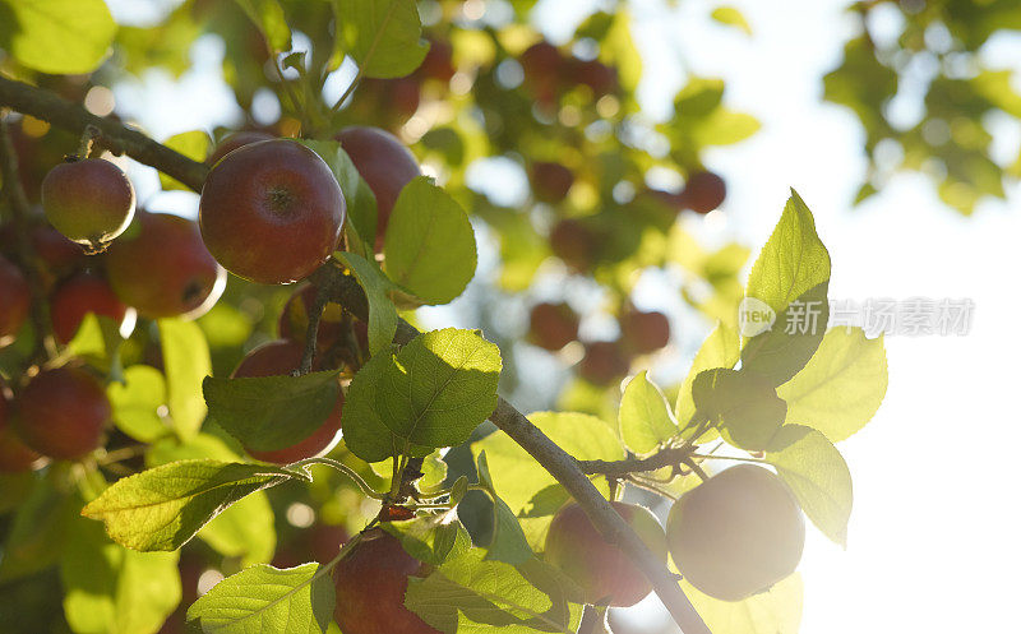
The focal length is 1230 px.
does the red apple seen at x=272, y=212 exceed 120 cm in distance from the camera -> no
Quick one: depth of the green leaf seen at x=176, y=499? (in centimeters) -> 50.0 cm
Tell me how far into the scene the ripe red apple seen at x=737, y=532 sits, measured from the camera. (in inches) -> 20.7 in
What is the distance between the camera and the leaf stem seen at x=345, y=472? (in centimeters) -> 53.3 cm
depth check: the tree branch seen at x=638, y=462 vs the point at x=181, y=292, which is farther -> the point at x=181, y=292
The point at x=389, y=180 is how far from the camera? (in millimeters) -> 640 mm
